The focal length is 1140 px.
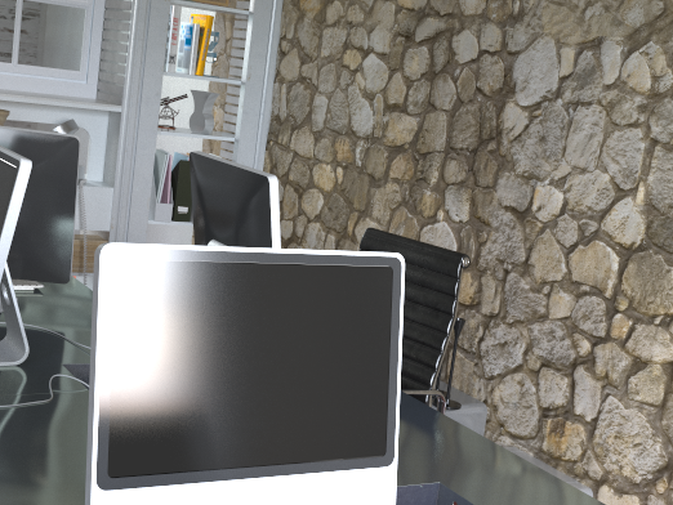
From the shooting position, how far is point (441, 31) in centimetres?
406

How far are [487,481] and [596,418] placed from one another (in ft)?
3.97

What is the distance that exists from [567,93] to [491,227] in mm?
541

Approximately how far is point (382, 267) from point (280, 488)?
1.19 ft

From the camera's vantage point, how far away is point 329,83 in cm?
474

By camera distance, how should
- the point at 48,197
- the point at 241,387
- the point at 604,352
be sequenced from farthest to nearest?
the point at 604,352
the point at 48,197
the point at 241,387

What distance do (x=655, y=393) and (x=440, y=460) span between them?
3.50ft

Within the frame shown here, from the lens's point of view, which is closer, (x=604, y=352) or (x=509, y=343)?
(x=604, y=352)

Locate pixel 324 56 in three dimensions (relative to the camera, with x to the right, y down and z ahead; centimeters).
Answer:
(-5, -82, 479)

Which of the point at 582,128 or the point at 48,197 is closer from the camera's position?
the point at 48,197

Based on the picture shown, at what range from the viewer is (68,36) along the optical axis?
5.05 m

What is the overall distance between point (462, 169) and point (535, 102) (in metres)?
0.41

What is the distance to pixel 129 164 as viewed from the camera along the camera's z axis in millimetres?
4903

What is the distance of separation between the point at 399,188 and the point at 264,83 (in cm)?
117

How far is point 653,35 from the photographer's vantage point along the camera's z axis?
10.4ft

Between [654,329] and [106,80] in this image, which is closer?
[654,329]

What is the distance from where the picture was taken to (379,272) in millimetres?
1732

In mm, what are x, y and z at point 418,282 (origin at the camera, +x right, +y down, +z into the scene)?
(235, 87, 3260)

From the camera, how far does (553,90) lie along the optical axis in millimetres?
3539

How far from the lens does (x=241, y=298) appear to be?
1616 mm

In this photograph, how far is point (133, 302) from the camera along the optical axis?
154 centimetres

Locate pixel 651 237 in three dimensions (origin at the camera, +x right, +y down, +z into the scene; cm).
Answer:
(88, -4, 316)

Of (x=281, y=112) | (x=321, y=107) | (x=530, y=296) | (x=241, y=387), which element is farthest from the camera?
(x=281, y=112)
